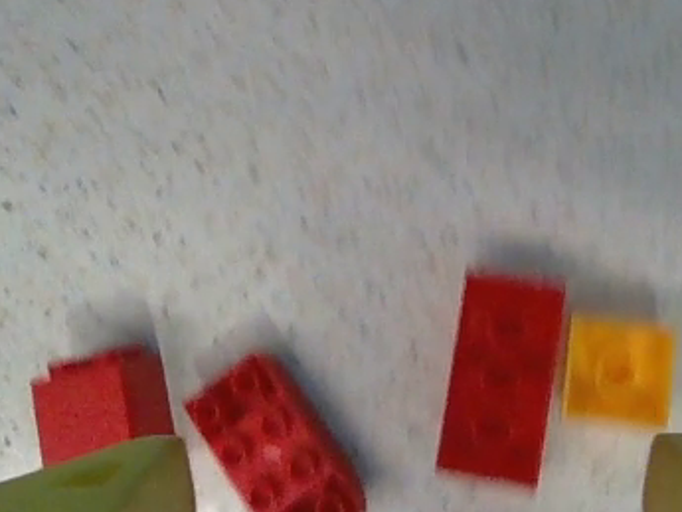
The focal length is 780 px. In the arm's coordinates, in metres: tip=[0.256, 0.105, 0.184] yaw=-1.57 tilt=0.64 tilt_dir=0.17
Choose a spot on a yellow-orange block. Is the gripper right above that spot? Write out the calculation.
Yellow-orange block: pixel (615, 358)
Going straight down, the gripper lands at: (474, 379)
Gap right in the picture: about 0.044 m
Gap up in the picture: about 0.006 m
Picture right, in the arm's axes = (cos(yaw), sin(yaw)) = (cos(-1.57), sin(-1.57)) = (0.001, -1.000)
Picture up, in the arm's axes = (-sin(yaw), cos(yaw)) = (1.000, 0.001)
Move = gap right * picture right + gap up * picture up = 0.044 * (0.001, -1.000) + 0.006 * (1.000, 0.001) = (0.006, -0.044) m
New position = tip + move = (0.256, 0.105) + (0.006, -0.044) = (0.262, 0.061) m
Length of the move = sqrt(0.006^2 + (-0.044)^2) = 0.044 m
Lined up (within 0.02 m)? 0.044 >= 0.02, so no
